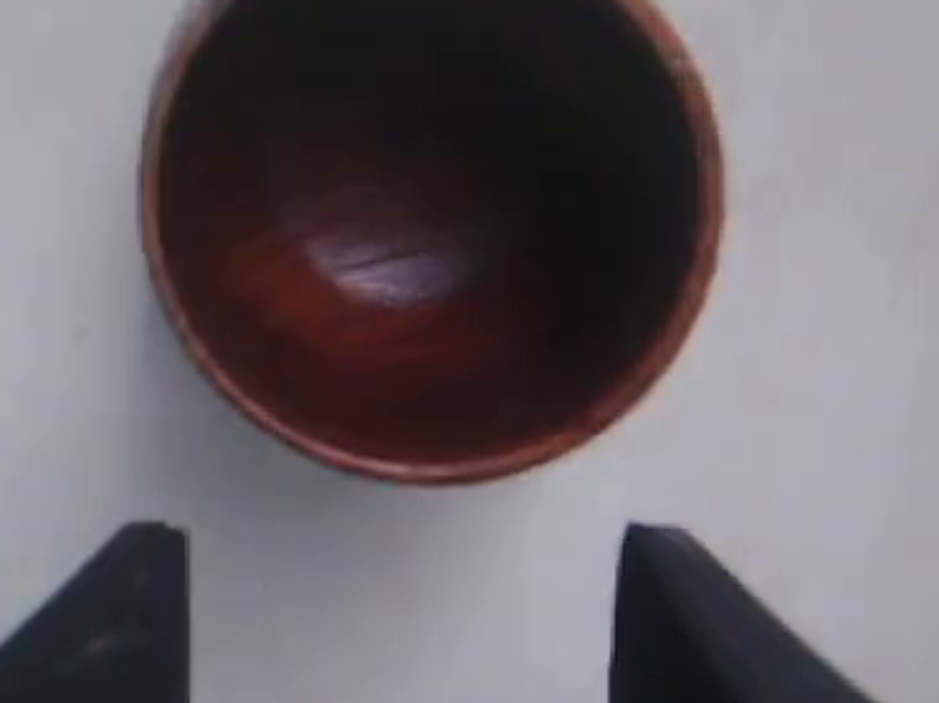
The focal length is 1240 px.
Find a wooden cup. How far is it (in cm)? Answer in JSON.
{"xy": [431, 193], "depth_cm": 20.3}
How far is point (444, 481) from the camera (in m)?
0.145
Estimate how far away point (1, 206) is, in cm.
21.4
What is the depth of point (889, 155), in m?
0.219
